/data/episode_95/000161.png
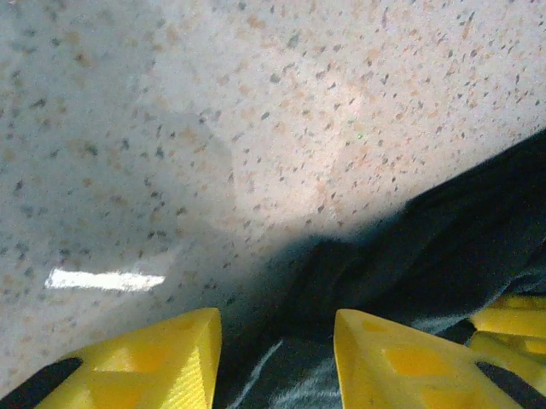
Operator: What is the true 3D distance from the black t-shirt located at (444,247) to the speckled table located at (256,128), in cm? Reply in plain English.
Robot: roughly 10.2 cm
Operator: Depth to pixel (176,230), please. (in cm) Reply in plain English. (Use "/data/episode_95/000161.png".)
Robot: Looks like 10.5 cm.
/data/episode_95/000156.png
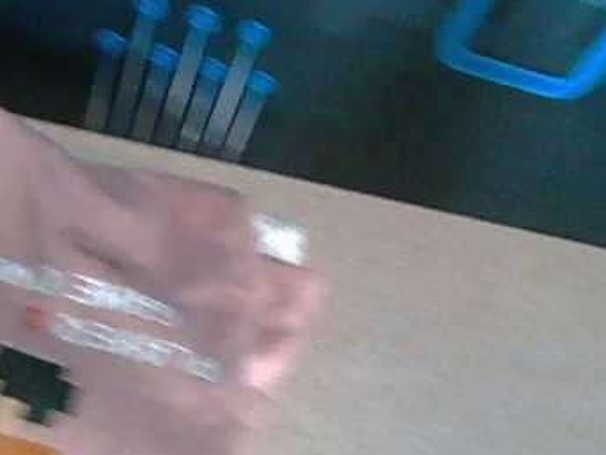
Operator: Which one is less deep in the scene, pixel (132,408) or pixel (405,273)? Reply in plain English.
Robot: Closer: pixel (132,408)
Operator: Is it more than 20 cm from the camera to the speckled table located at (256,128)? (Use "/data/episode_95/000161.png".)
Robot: no
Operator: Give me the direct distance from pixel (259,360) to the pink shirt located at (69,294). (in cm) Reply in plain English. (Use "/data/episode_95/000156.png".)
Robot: Somewhere around 12.2 cm.
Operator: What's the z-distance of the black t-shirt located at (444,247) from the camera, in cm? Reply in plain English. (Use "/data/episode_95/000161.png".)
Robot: It's about 14.7 cm away.
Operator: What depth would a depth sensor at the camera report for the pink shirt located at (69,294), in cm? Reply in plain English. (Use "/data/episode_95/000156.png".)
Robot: Somewhere near 34.4 cm.
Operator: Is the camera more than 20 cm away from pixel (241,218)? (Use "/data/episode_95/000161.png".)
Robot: no
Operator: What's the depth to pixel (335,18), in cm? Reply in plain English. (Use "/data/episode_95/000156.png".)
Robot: The depth is 46.9 cm.
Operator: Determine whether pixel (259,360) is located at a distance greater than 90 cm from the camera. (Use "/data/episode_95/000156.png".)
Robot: no
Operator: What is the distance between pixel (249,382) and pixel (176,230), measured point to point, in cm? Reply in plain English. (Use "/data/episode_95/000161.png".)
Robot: Around 6.3 cm, point to point.
